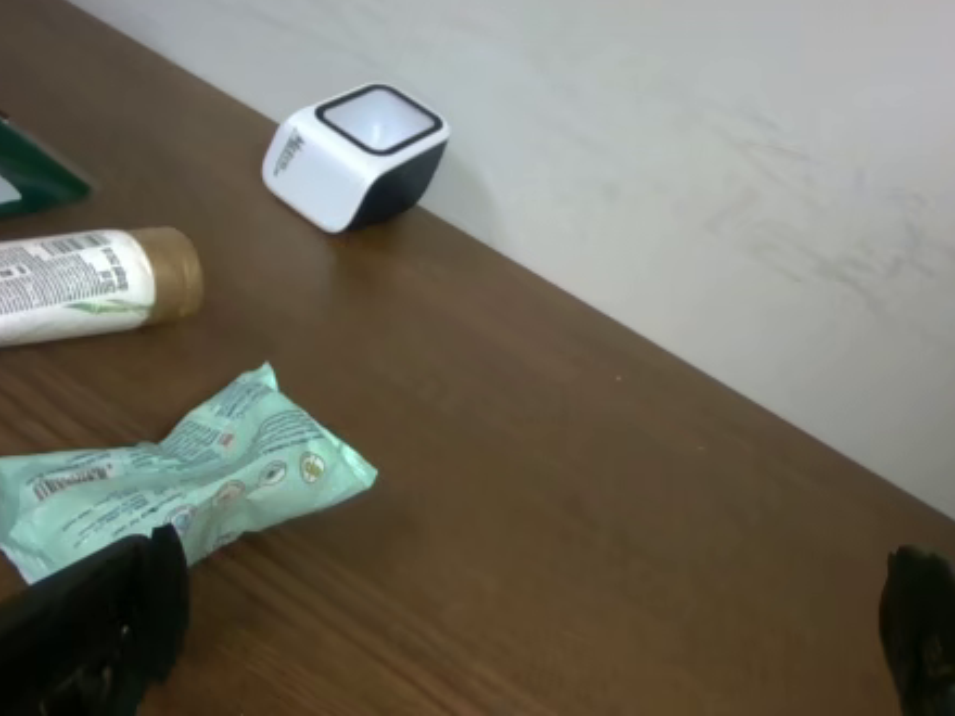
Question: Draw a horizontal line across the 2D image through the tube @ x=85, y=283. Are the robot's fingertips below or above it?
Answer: In the 2D image, the robot's fingertips are below the tube @ x=85, y=283.

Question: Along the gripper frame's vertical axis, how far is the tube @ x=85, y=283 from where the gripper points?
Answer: It's 3.9 cm down in the gripper's frame.

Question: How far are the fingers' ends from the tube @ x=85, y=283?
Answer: 28.5 cm, roughly.

